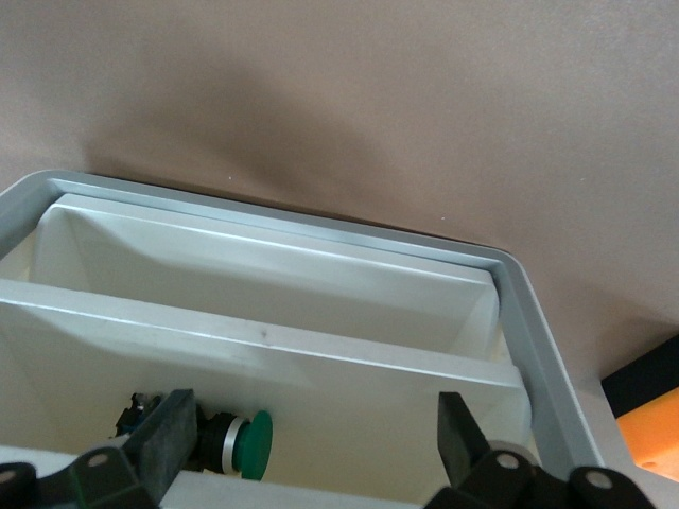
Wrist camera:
Operator: what is distance of the green-capped button seen at 243,444 to the camera
[1] 21 cm
[2] 32 cm
Robot: 1
Operator: Say whether point 660,318 is located less than 40 cm from the camera that shot this.
[1] No
[2] Yes
Robot: 2
Operator: Depth to the drawer seen at 276,339, please.
[1] 18 cm
[2] 33 cm
Robot: 1
Operator: how far away is point 490,449 from point 402,223
[1] 7 cm
[2] 15 cm
[3] 3 cm
Robot: 2
